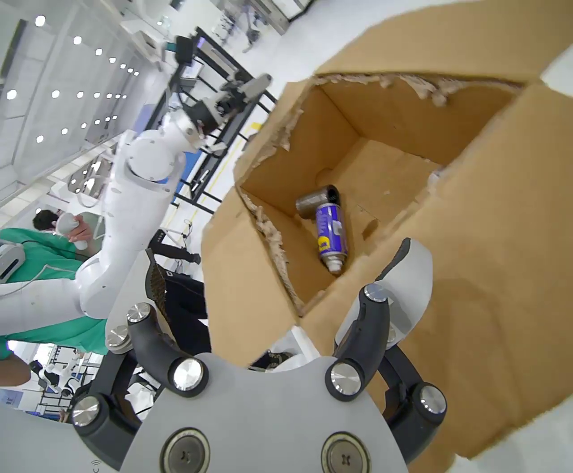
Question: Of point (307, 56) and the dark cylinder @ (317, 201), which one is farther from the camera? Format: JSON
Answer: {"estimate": "point (307, 56)"}

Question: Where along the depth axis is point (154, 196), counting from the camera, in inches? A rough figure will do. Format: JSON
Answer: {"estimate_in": 16}

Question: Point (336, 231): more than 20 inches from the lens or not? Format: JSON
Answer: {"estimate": false}

